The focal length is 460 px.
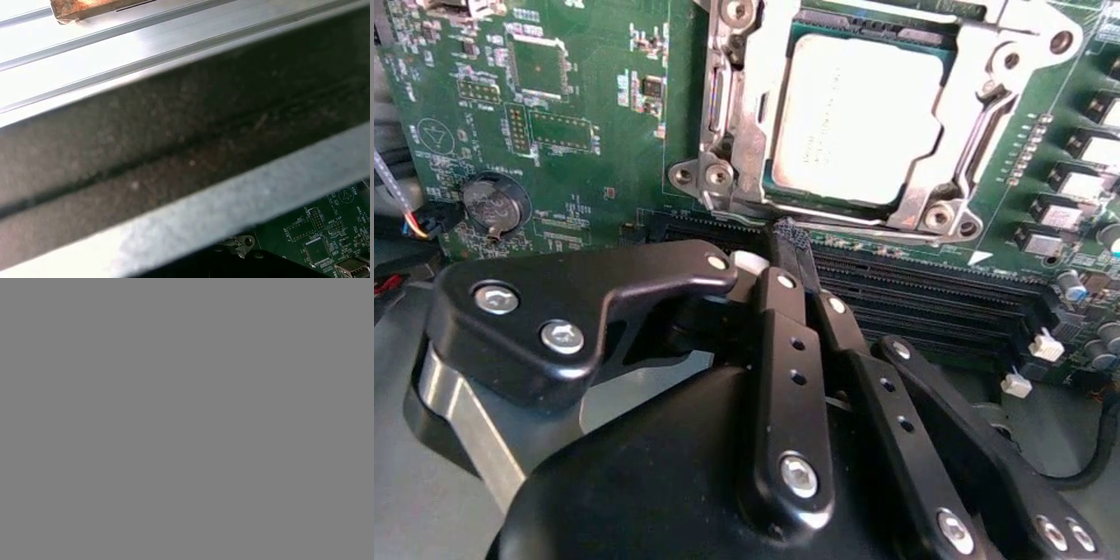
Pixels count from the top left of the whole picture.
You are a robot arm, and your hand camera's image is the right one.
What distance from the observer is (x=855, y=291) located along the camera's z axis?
167 millimetres

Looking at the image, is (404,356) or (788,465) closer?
(788,465)

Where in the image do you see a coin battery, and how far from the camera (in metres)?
[491,203], 0.159 metres

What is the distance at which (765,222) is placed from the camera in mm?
154

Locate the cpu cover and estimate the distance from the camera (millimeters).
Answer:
[743, 122], 131 millimeters

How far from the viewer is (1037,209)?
13.9 cm

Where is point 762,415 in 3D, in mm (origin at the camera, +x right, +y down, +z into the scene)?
(2, 21, 71)

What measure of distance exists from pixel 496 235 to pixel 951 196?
0.515 feet

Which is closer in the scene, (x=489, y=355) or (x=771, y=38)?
(x=489, y=355)

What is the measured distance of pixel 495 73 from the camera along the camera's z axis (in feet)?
0.45

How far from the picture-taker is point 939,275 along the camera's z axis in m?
0.16

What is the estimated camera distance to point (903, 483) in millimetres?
70

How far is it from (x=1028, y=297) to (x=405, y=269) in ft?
0.74

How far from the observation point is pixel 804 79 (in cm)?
12.1

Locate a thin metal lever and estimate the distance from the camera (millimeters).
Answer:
[986, 122], 123 millimeters

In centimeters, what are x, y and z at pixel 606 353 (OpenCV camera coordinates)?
(-2.9, 1.6, 9.6)

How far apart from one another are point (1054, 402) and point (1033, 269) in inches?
2.52

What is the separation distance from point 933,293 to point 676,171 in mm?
99

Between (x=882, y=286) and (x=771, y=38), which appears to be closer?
(x=771, y=38)

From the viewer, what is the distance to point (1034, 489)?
0.09 m
